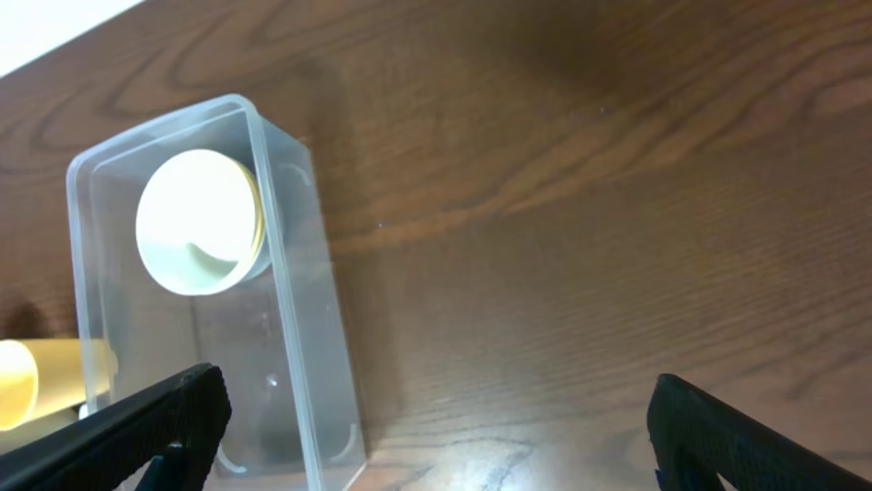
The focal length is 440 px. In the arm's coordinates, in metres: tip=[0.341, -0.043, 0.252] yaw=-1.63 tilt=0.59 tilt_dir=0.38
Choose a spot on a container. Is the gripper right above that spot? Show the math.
Container: at (262, 328)
Spot straight below the gripper: (527, 321)
Offset right in the image: about -0.241 m
Offset up in the image: about -0.012 m
Image right, in the arm's axes = (cos(yaw), sin(yaw)) = (cos(-1.63), sin(-1.63)) = (-0.059, -0.998)
Image up, in the arm's axes = (-sin(yaw), cos(yaw)) = (0.998, -0.059)
Move = offset right * image right + offset up * image up = -0.241 * (-0.059, -0.998) + (-0.012) * (0.998, -0.059) = (0.002, 0.241) m
Goal = tip + move = (0.341, -0.043) + (0.002, 0.241) = (0.343, 0.198) m
Length of the move = sqrt(0.002^2 + 0.241^2) = 0.241 m
Lined up (within 0.02 m)? 0.241 >= 0.02, so no
